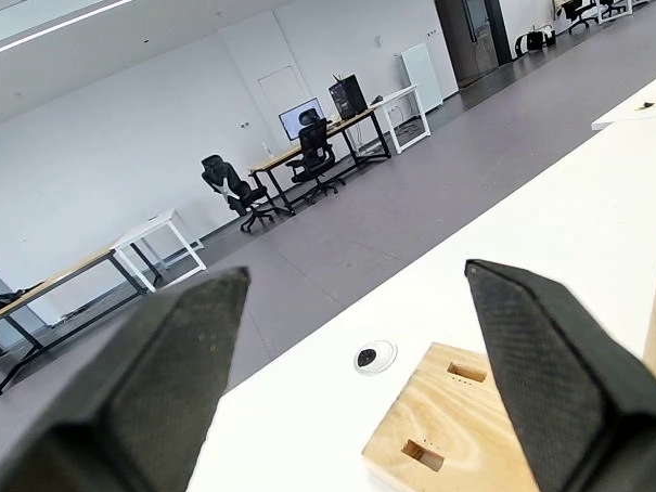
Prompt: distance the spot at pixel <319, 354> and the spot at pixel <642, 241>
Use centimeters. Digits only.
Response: 42.8

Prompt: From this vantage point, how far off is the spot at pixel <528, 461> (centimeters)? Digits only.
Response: 6.7

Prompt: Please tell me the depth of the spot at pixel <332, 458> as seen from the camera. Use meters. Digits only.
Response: 0.314

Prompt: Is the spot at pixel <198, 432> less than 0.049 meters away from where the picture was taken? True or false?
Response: false

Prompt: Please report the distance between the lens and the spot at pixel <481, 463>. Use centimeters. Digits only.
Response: 22.8

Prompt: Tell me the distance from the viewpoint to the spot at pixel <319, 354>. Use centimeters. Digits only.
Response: 45.7

